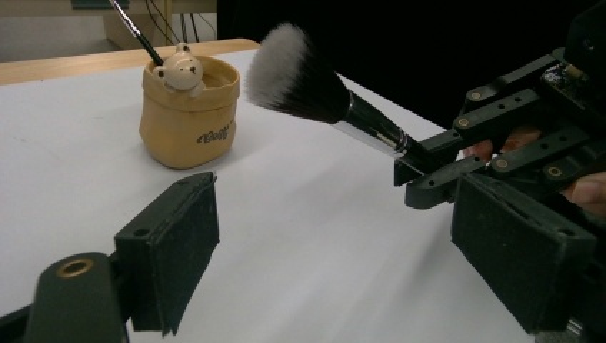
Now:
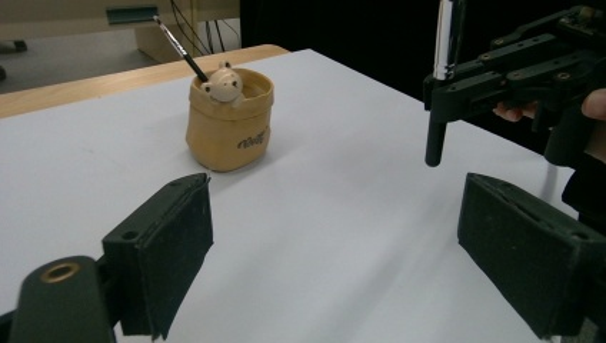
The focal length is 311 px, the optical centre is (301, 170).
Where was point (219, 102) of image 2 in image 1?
[175, 90]
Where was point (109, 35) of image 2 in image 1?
[75, 21]
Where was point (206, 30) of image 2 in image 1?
[181, 23]
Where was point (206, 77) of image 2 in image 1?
[162, 62]
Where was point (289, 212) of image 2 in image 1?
[252, 215]
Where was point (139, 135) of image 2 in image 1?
[86, 124]
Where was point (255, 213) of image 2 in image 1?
hidden
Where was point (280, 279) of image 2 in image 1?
[237, 291]
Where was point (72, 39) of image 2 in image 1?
[31, 22]
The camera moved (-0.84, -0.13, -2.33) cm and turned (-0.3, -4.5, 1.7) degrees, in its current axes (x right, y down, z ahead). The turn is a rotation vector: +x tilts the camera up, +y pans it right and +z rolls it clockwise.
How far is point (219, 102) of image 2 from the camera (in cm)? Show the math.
In image 1: (175, 90)
Lens distortion: small
With the camera's turn undone = (175, 90) rotated by (0.3, 4.5, -1.7) degrees = (200, 94)
Disparity in x = 200 - 219 = -19 px
Pixels from centre = 200 - 301 = -101 px
Depth = (focal length × move right - pixels from centre × move ahead) / disparity = (311 × (-0.84) - (-101) × (-2.33)) / (-19) = (-261.24 - 235.33) / (-19) = -496.57 / (-19) = 26.1 cm
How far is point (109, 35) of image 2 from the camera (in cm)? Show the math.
In image 1: (75, 21)
Lens distortion: small
With the camera's turn undone = (75, 21) rotated by (0.3, 4.5, -1.7) degrees = (106, 33)
Disparity in x = 106 - 109 = -3 px, too small to triangulate
Depth ≈ 198.6 cm
